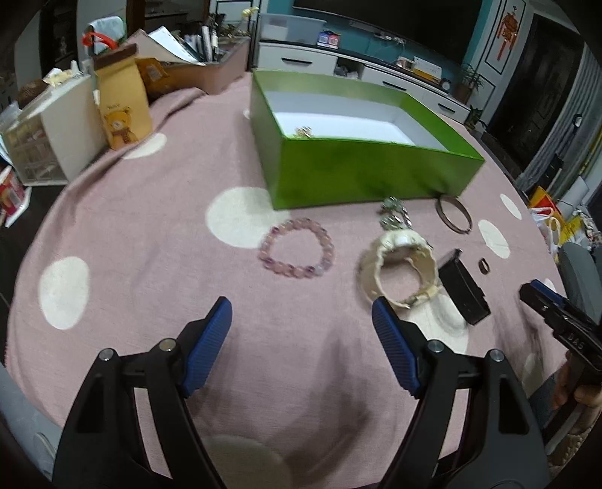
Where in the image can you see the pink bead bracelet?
[297, 248]

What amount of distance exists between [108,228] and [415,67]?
2463 mm

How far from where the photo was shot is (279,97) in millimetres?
296

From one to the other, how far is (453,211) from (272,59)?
177.8 cm

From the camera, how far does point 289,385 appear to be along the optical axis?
12.2 cm

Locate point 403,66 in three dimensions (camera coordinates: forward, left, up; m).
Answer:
(1.524, -0.943, 1.580)

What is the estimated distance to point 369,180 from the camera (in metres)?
0.201

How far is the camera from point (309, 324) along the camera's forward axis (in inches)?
5.84

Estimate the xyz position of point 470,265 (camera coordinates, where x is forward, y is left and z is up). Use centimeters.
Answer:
(20.8, -19.0, -3.0)

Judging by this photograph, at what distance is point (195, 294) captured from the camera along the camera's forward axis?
14.5cm

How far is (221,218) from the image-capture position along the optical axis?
187 millimetres

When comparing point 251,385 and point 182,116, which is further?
point 182,116

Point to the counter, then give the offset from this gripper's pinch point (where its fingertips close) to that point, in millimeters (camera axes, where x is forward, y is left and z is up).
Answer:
(150, 233), offset (35, 126, 39)

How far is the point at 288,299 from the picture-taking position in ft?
0.515

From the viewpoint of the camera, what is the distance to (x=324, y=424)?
0.356 feet

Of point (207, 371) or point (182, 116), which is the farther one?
point (182, 116)

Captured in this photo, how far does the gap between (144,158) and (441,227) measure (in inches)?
14.12

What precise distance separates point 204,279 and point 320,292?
0.275ft

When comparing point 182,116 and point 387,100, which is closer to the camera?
point 182,116
